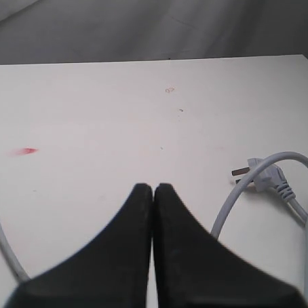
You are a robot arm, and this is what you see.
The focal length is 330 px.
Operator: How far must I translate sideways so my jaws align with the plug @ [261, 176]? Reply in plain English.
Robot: 0.115 m to the right to line up with the plug @ [261, 176].
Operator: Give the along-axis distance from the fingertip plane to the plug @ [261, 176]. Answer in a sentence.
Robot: The plug @ [261, 176] is 0.201 m ahead.
